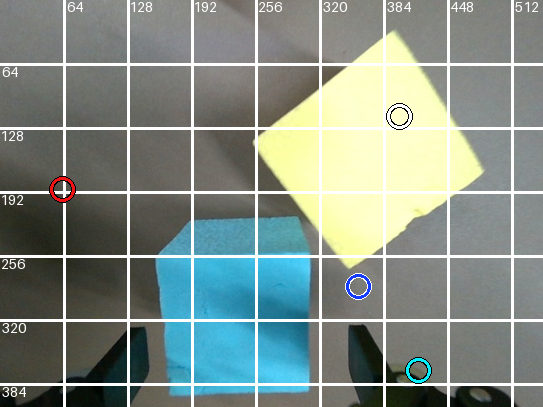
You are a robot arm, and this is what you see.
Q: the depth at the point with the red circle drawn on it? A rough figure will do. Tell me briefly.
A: 179 mm, roughly.
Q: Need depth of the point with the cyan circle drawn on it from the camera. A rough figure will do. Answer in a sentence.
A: It's 196 mm away.
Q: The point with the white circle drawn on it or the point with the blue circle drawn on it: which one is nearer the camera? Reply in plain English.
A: Looks like the point with the white circle drawn on it.
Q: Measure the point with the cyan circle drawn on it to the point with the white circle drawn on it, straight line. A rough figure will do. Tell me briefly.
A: Somewhere around 157 mm.
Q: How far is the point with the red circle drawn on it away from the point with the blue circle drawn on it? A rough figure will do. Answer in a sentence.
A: It comes to 169 mm.
